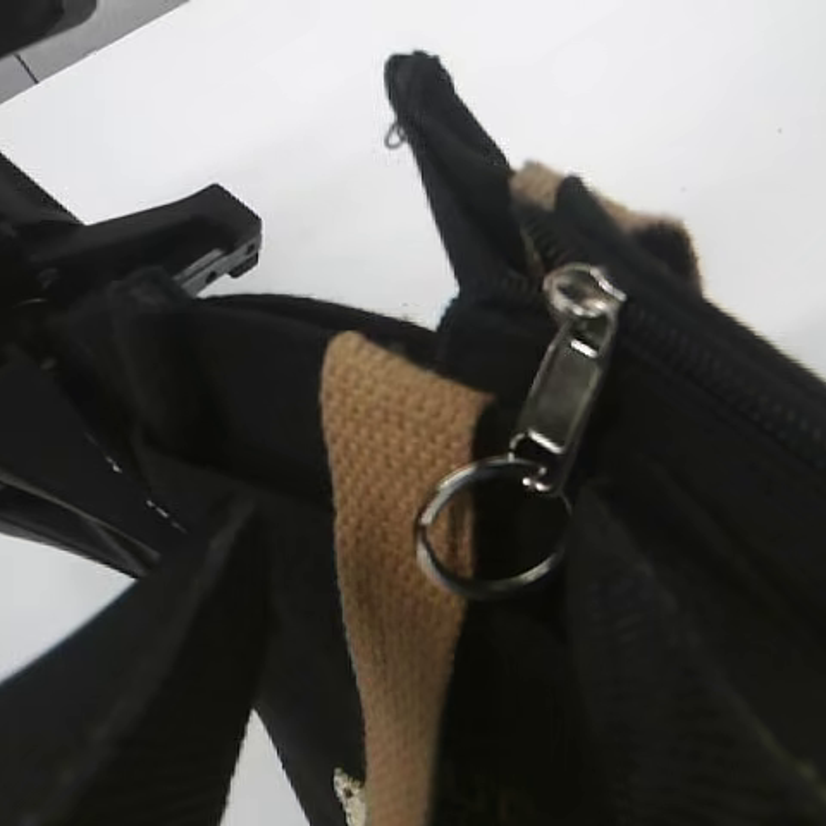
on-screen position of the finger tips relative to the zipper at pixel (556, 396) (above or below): Below
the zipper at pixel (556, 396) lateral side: Right
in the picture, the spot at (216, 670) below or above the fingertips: Below
